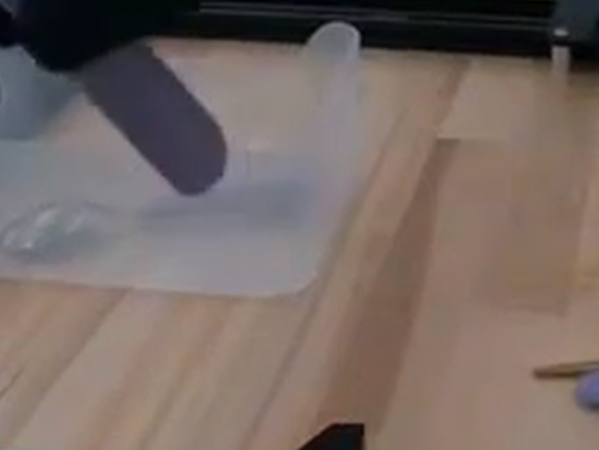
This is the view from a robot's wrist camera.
The point at (303, 77) lies at roughly 25 in from the camera.
Relative to the camera, the point at (33, 354) sits at a depth of 17 in.
Between the point at (406, 166) and the point at (386, 439), the nearer to the camera turns out to be the point at (386, 439).
From where the picture was taken, the point at (233, 283) is about 18 in away.
From the lens, the point at (245, 386) is about 16 in away.
In camera coordinates, the point at (242, 339) has a depth of 17 in.
Between the point at (233, 283) and the point at (386, 439), the distance is 5 in.
The distance separating the point at (242, 339) and the point at (406, 166) is roughly 6 in.
